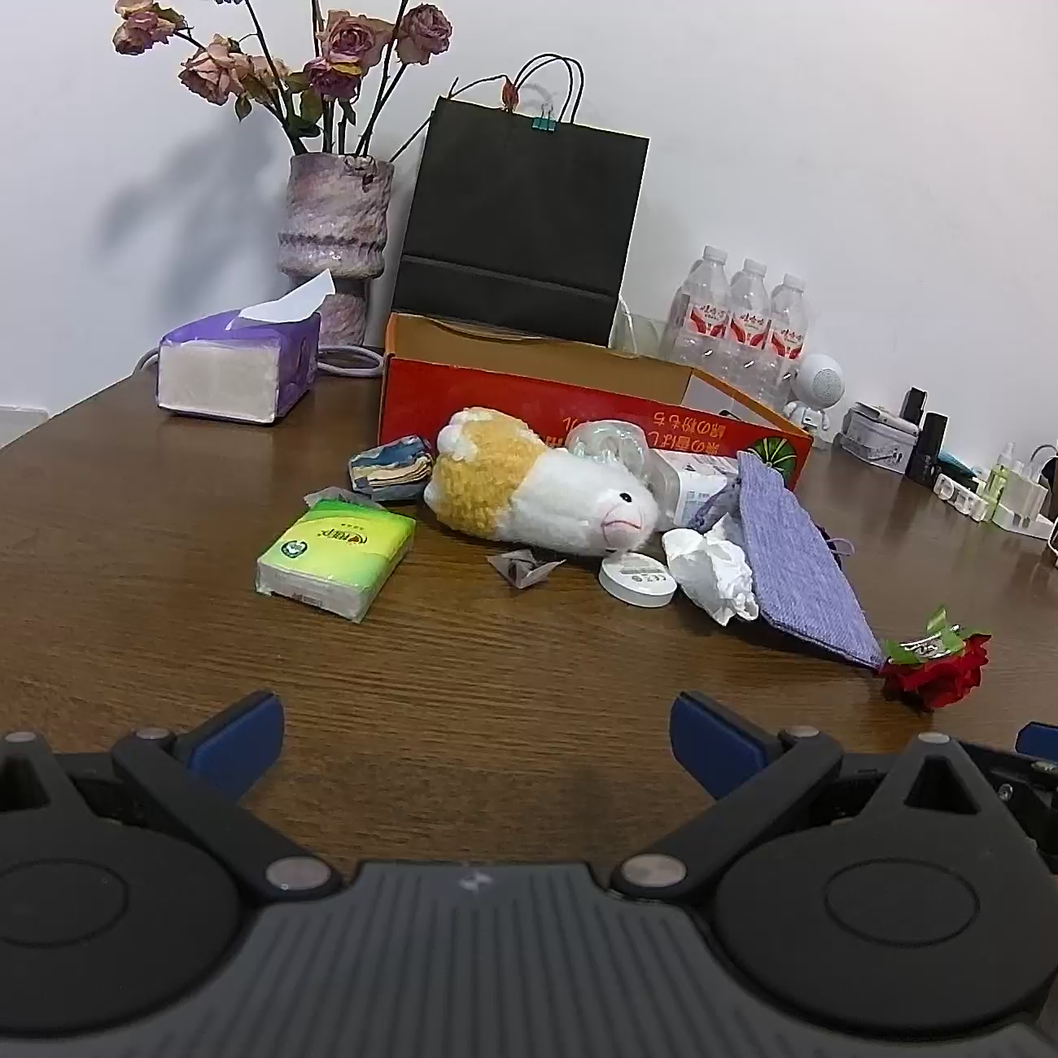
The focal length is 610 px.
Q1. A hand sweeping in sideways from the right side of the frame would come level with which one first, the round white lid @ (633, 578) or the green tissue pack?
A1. The round white lid

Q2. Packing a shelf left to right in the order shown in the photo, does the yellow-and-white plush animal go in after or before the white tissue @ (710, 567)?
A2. Before

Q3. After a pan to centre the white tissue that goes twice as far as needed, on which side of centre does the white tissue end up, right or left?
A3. Left

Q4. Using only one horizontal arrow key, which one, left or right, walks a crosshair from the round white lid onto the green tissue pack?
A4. Left

